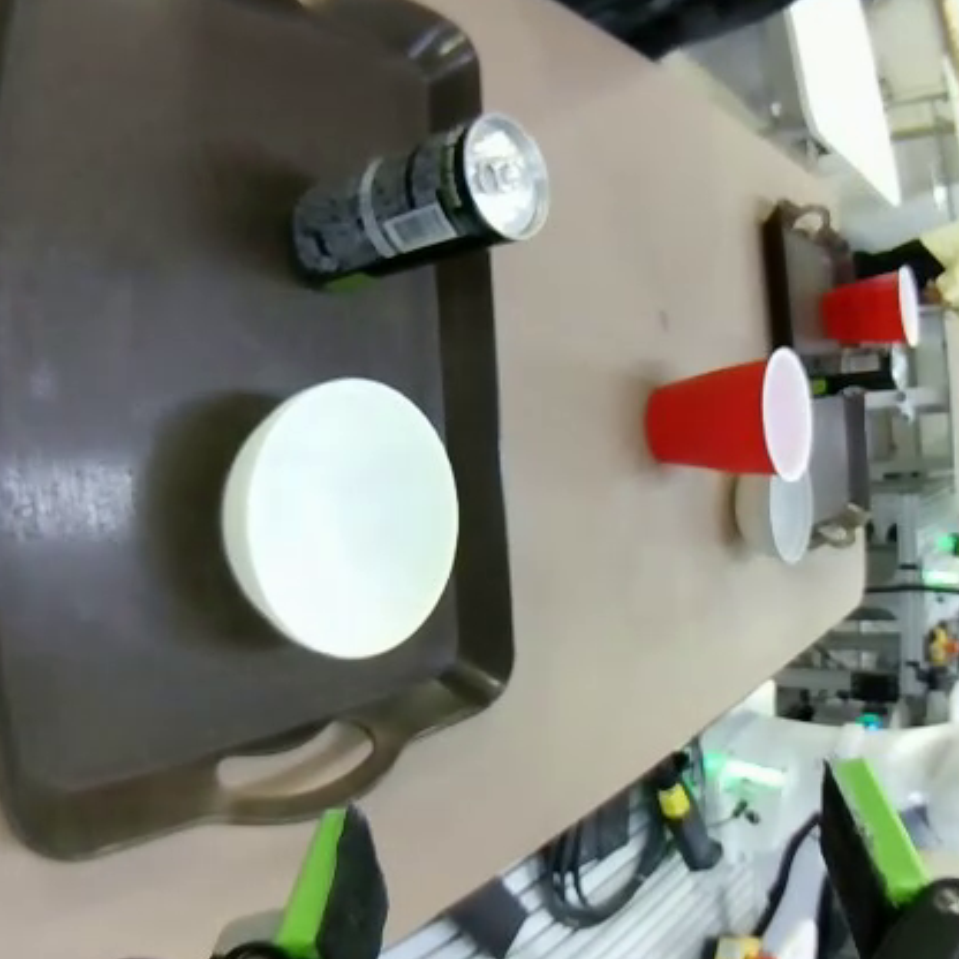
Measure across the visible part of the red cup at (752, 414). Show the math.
Real span ~ 13.0 cm
Edge pixels: (646, 414), (810, 414)
Span in the image = 810 - 646 = 164 px
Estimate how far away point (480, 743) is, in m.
0.501
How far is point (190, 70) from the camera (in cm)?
32.8
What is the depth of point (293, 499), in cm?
31.6
